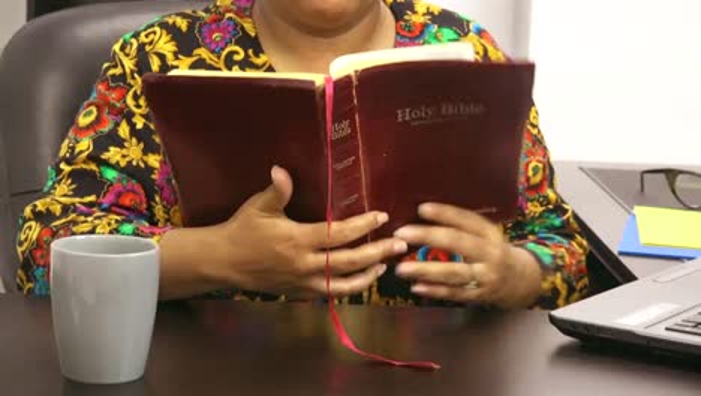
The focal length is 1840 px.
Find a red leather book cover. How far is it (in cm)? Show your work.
Location: (369, 140)
Edge pixels: (165, 143), (522, 137)
Size in pixels = sqrt((522 - 165)^2 + (143 - 137)^2) = 357 px
Real size: about 28.9 cm
Depth = focal length * real size / size in pixels = 1840 * 28.9 / 357 = 149.0 cm
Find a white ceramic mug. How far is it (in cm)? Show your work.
Location: (104, 306)
Edge pixels: (102, 383), (105, 236)
Size in pixels = sqrt((105 - 102)^2 + (383 - 236)^2) = 147 px
Real size: about 10.2 cm
Depth = focal length * real size / size in pixels = 1840 * 10.2 / 147 = 127.7 cm
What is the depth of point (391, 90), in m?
1.469
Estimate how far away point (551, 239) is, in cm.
179.2
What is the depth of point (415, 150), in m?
1.513
